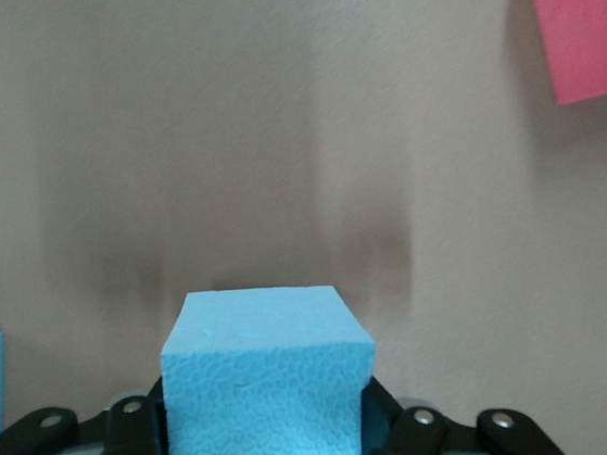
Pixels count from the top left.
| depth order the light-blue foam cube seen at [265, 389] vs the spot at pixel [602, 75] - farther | The spot at pixel [602, 75] |
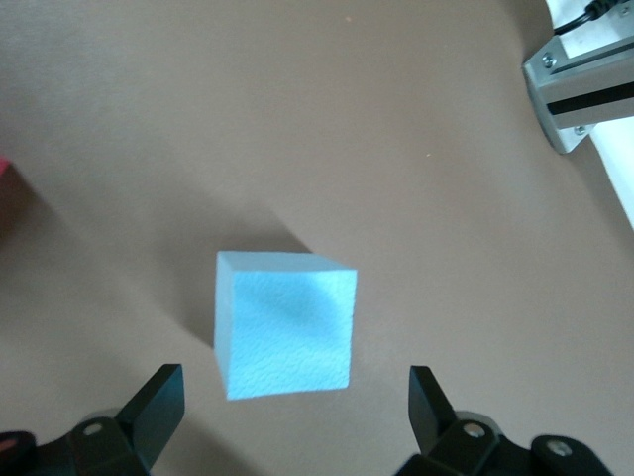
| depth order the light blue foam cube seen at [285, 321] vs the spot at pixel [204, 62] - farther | The spot at pixel [204, 62] |
